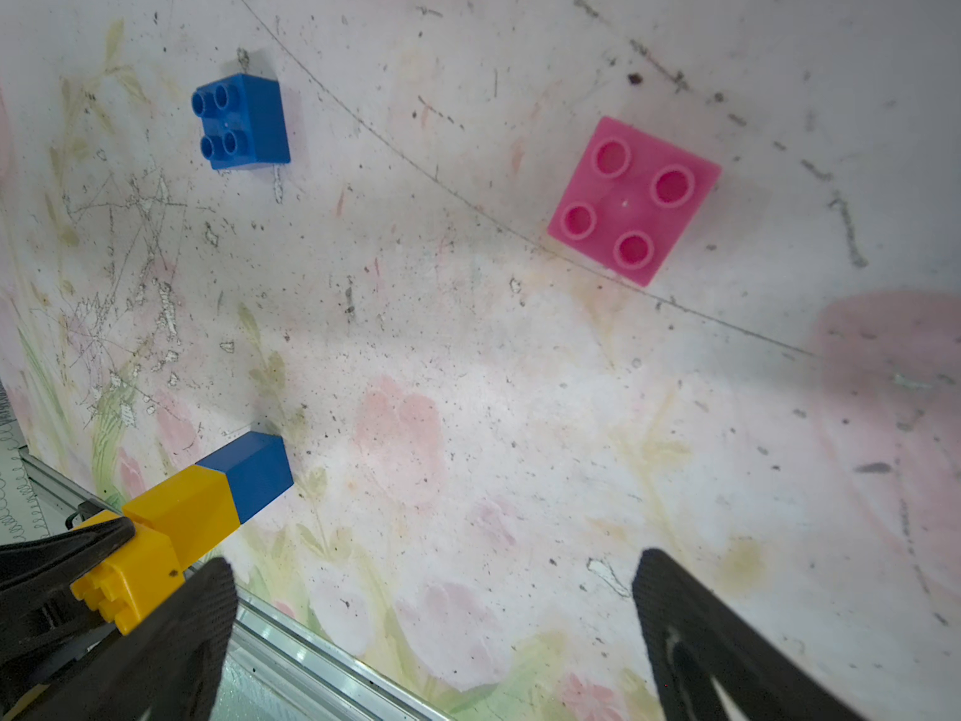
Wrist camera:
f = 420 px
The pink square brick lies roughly 10cm from the fingertips.
